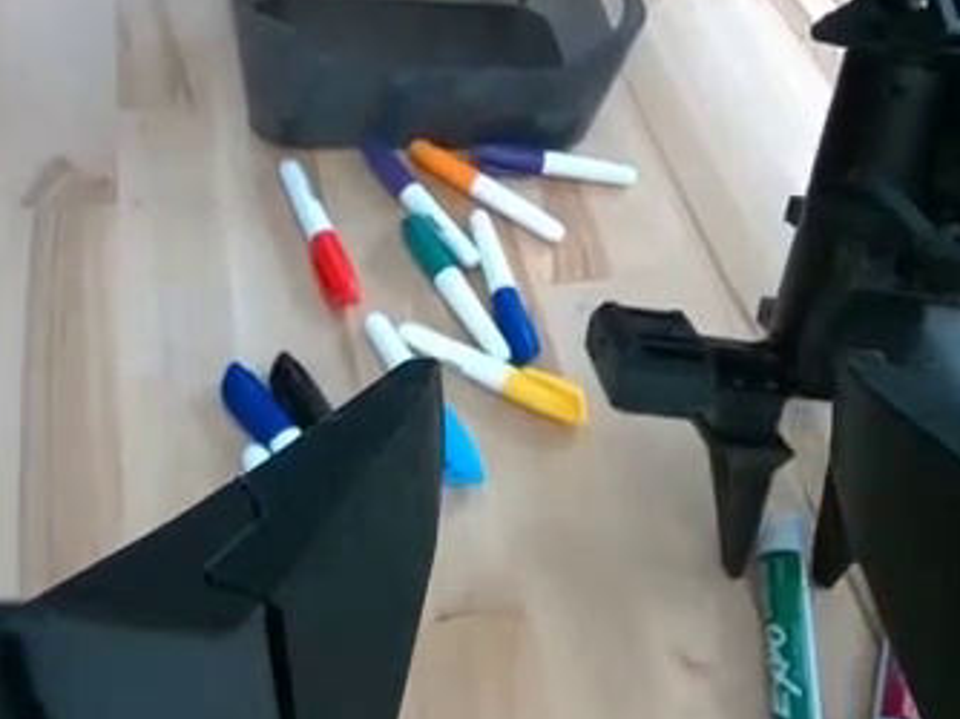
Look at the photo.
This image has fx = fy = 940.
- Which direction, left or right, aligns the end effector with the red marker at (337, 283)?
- That's left.
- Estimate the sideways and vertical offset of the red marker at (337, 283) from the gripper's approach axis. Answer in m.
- Move 0.11 m left and 0.10 m down.
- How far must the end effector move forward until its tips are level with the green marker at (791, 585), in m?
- Approximately 0.19 m.
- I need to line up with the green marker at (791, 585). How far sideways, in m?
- That's 0.07 m right.
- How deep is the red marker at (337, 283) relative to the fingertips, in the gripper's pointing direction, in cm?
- About 28 cm, forward only.
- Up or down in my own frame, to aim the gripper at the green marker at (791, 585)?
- The gripper should go down.
